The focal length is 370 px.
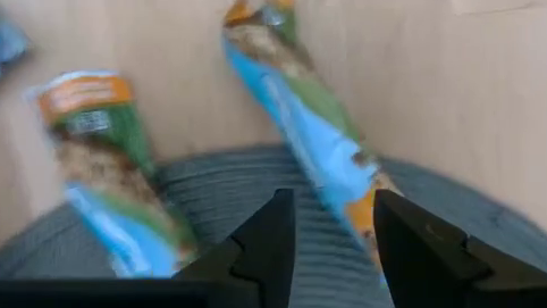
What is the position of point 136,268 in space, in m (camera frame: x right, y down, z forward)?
(-0.054, 0.045, 0.151)

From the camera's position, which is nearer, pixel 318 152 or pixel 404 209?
pixel 404 209

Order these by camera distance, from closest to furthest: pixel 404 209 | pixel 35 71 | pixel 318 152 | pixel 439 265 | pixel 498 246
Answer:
pixel 439 265 < pixel 404 209 < pixel 318 152 < pixel 35 71 < pixel 498 246

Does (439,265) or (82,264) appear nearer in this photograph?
(439,265)

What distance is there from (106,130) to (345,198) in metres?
0.10

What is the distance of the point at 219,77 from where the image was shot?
0.525 feet

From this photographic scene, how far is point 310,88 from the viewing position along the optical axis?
0.13 metres

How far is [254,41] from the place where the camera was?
14.1 cm

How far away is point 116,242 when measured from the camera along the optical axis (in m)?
0.15

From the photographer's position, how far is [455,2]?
6.15 inches

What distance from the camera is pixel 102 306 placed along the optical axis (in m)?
0.04

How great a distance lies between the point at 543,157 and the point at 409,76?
8.1cm

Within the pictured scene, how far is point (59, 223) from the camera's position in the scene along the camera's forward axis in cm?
17.0

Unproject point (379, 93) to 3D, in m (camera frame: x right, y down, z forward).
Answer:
(0.048, -0.027, 0.163)

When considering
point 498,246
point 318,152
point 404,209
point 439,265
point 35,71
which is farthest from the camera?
point 498,246

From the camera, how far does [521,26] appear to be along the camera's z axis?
0.521ft

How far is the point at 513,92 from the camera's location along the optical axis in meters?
0.17

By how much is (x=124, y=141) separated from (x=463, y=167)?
153mm

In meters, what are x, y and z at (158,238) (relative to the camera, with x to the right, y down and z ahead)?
(-0.044, 0.032, 0.147)

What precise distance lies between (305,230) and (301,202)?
14mm

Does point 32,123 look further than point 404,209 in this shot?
Yes
